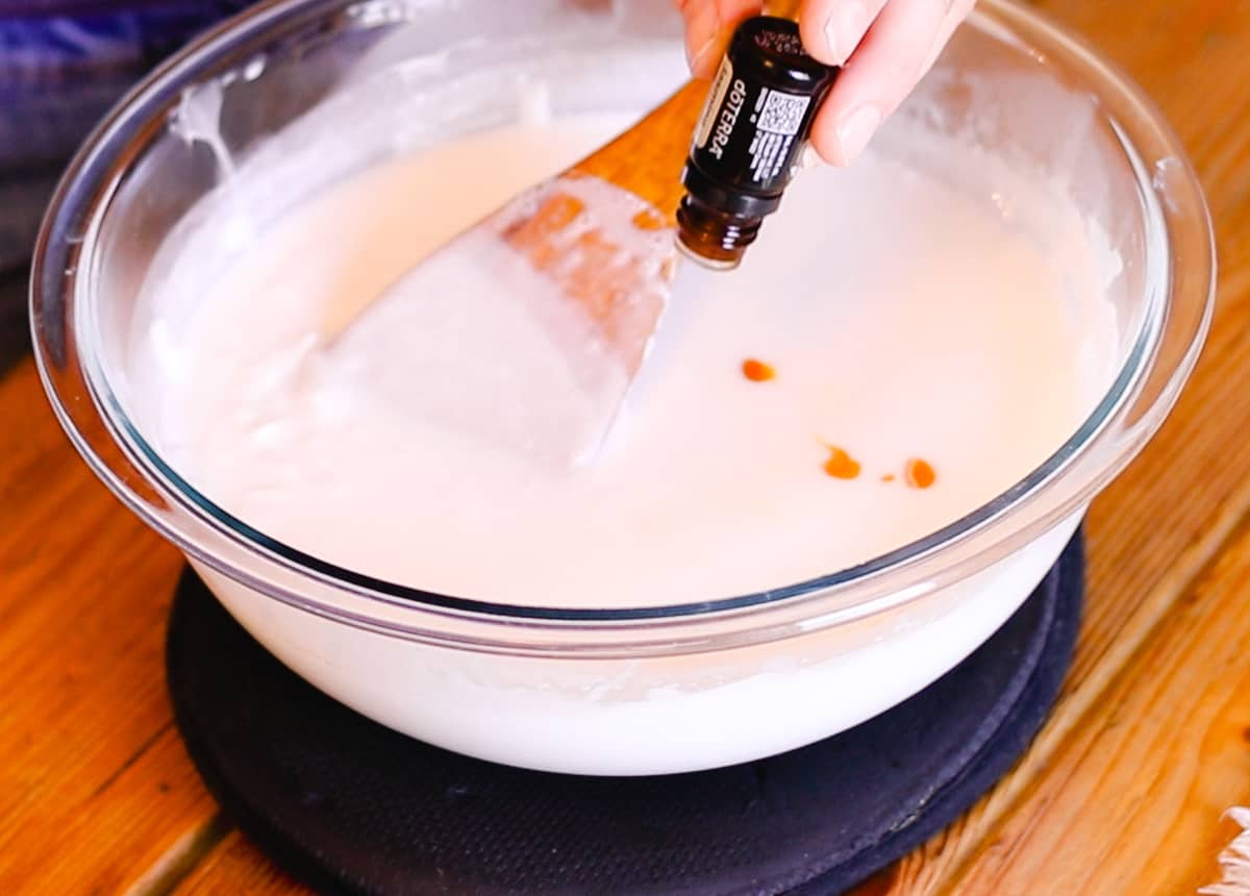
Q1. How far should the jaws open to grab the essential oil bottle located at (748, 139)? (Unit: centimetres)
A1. 2.4 cm

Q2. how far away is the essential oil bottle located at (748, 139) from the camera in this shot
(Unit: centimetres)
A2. 49.6 cm

